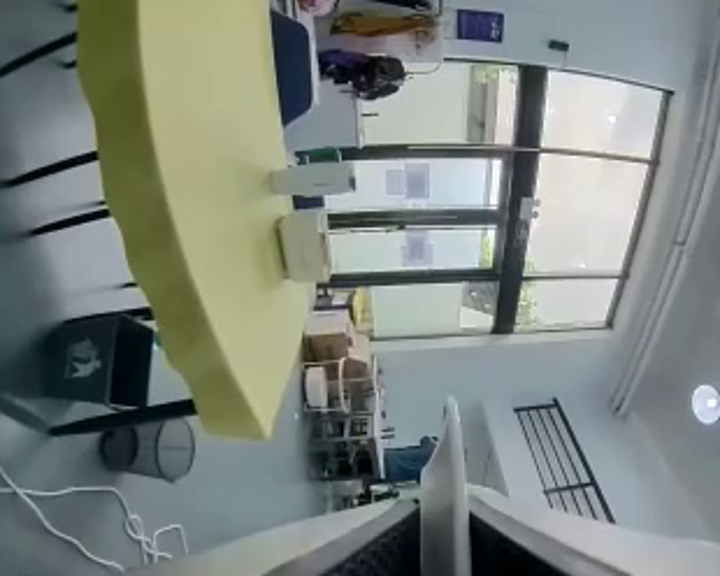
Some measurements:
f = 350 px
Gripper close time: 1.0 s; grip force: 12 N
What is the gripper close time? 1.0 s
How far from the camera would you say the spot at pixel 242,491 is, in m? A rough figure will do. about 2.1 metres
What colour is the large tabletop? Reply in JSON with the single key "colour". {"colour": "yellow"}
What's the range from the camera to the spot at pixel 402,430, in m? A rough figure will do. about 5.5 metres
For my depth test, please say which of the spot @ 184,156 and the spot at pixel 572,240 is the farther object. the spot at pixel 572,240
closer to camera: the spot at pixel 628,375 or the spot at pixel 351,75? the spot at pixel 351,75
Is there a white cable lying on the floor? Yes, a white cable is lying on the floor.
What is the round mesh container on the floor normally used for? Holding rubbish
